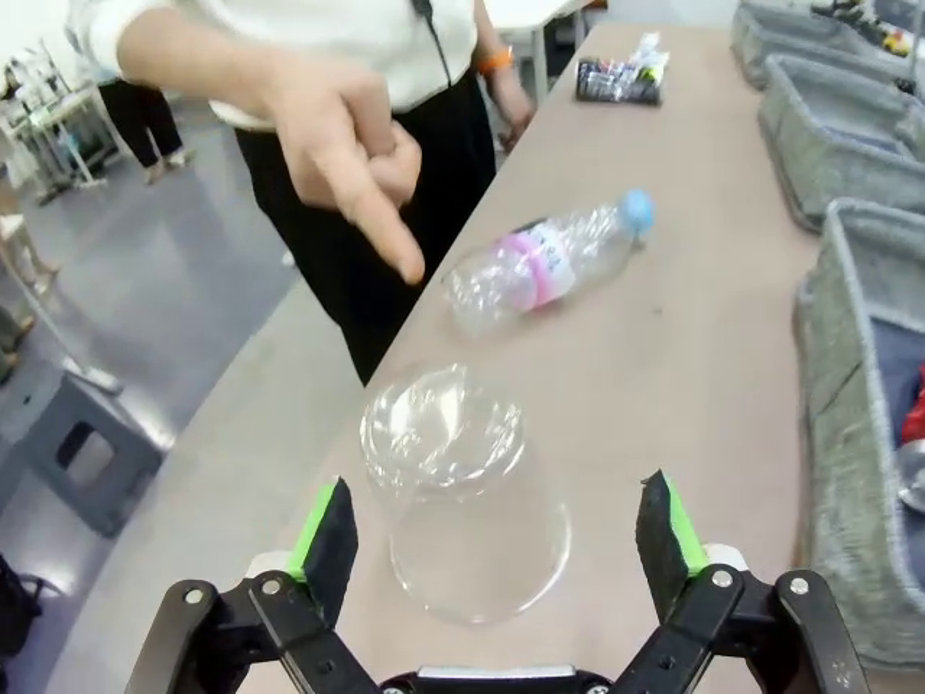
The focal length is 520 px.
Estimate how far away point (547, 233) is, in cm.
33.7
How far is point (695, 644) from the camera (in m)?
0.07
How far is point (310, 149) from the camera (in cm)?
26.1
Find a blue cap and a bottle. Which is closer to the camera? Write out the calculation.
Blue cap: pixel (638, 210), depth: about 36.7 cm
Bottle: pixel (557, 253), depth: about 33.2 cm
Compare the depths: 33.2 < 36.7
Closer to the camera: bottle
